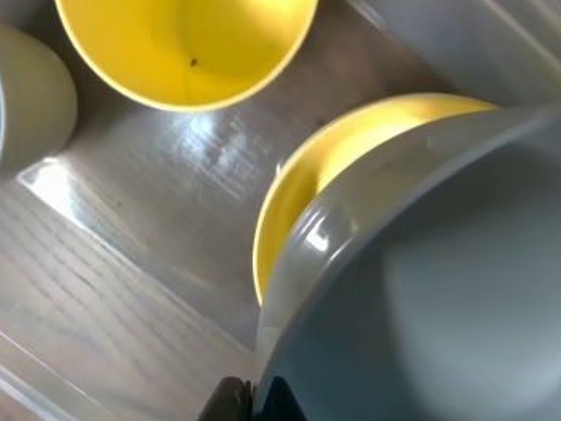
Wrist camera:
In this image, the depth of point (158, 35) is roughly 21 cm.
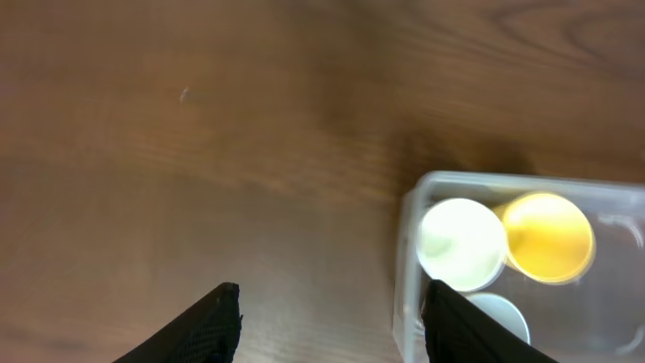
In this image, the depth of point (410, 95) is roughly 38 cm.
